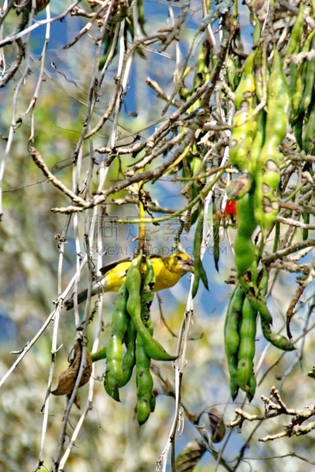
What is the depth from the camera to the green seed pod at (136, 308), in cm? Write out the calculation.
Edge pixels: (133, 259), (169, 361)
Real size across the view ≈ 14.7 cm
Size in pixels = √((169 − 133)² + (361 − 259)²) = 108 px
Focal length ≈ 7330 px
Depth = focal length × real size ÷ size in pixels = 7330 × 14.7 ÷ 108 = 997.7 cm
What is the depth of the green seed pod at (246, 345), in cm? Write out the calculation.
Edge pixels: (247, 297), (245, 392)
Real size across the view ≈ 12.8 cm
Size in pixels = √((247 − 245)² + (392 − 297)²) = 95 px
Depth = focal length × real size ÷ size in pixels = 7330 × 12.8 ÷ 95 = 987.6 cm
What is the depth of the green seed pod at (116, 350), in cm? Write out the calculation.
Edge pixels: (123, 283), (113, 399)
Real size across the view ≈ 15.7 cm
Size in pixels = √((123 − 113)² + (399 − 283)²) = 116 px
Depth = focal length × real size ÷ size in pixels = 7330 × 15.7 ÷ 116 = 992.1 cm
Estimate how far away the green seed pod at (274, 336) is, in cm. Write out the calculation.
Edge pixels: (260, 320), (295, 348)
Real size across the view ≈ 6.0 cm
Size in pixels = √((295 − 260)² + (348 − 320)²) = 45 px
Depth = focal length × real size ÷ size in pixels = 7330 × 6.0 ÷ 45 = 977.3 cm
